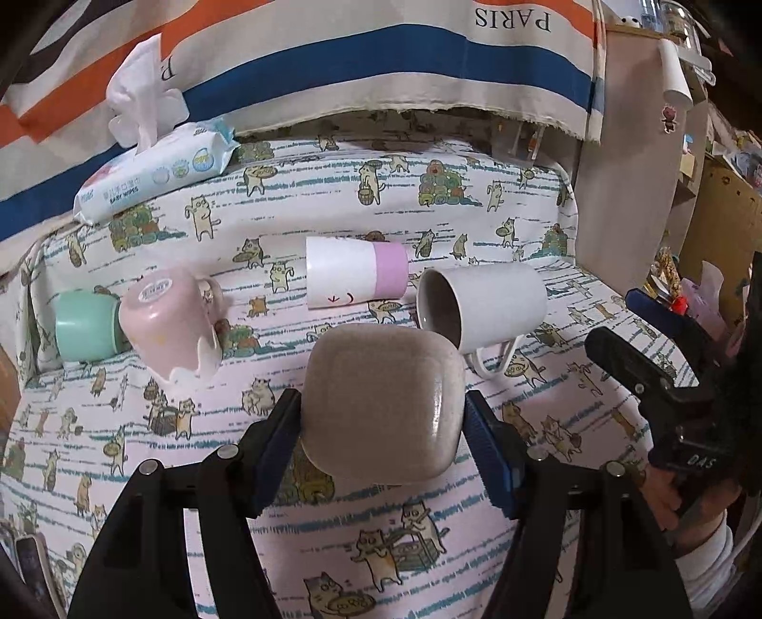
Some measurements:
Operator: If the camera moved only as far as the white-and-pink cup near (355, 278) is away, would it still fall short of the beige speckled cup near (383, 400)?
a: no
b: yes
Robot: a
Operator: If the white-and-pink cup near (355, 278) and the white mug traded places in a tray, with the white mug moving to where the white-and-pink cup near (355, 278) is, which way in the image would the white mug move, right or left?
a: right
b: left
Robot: b
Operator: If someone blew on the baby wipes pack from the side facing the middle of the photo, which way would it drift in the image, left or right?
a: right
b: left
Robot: b
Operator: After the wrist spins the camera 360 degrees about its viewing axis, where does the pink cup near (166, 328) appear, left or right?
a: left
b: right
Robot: a
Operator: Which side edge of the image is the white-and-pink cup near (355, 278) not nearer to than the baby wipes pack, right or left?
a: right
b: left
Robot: b
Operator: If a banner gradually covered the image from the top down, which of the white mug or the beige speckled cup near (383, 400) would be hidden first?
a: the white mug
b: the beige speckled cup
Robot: a
